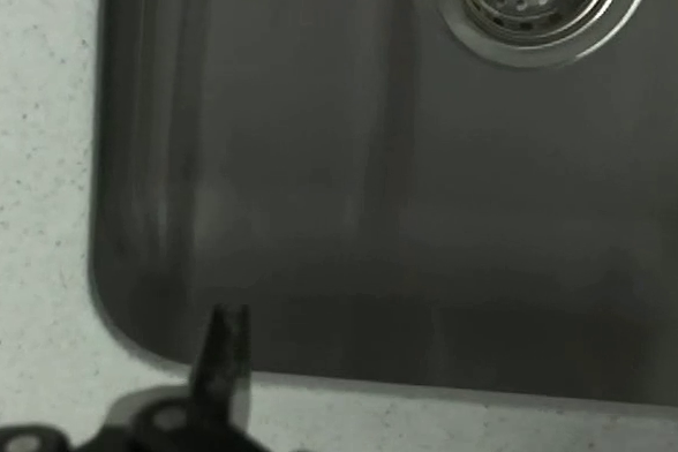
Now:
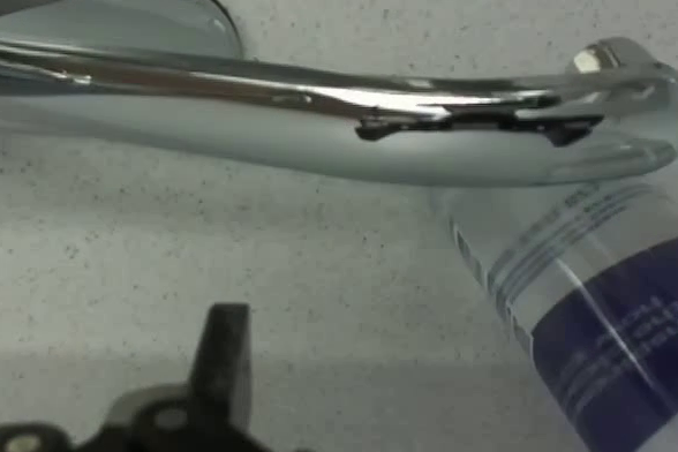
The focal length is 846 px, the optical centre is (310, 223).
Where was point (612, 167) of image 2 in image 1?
out of view
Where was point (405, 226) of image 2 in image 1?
out of view
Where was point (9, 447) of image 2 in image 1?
on the gripper
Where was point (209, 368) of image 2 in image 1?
on the gripper
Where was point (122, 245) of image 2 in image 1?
out of view
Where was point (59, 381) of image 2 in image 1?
out of view
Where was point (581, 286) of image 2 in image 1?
out of view
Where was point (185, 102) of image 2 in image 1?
out of view
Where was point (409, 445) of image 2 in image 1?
out of view
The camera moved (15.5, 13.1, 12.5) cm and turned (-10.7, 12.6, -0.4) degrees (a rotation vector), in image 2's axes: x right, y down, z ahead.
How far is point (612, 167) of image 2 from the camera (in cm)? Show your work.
Same point in image 1: out of view, so can't triangulate
Estimated depth: about 19.1 cm
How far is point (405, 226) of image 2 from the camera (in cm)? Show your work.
Same point in image 1: out of view, so can't triangulate
Estimated depth: about 37.8 cm
